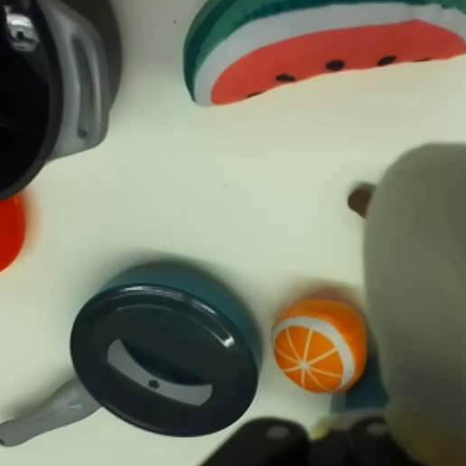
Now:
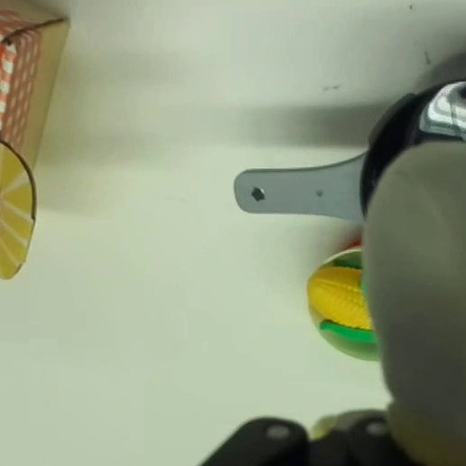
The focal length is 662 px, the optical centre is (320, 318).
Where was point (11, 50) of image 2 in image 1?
out of view
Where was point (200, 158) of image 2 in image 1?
out of view
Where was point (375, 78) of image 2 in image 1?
out of view
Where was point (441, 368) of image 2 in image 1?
moved
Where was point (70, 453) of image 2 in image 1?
out of view
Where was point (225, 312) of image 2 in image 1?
out of view
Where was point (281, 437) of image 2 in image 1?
on the gripper
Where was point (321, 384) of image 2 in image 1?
out of view
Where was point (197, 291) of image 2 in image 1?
out of view
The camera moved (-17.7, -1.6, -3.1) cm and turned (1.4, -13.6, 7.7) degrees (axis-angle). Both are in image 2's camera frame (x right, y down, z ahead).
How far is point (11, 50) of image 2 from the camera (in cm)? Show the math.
Match in image 1: out of view, so can't triangulate
Estimated depth ≈ 31.2 cm
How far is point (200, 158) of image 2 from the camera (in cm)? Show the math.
Match in image 1: out of view, so can't triangulate
Estimated depth ≈ 42.6 cm
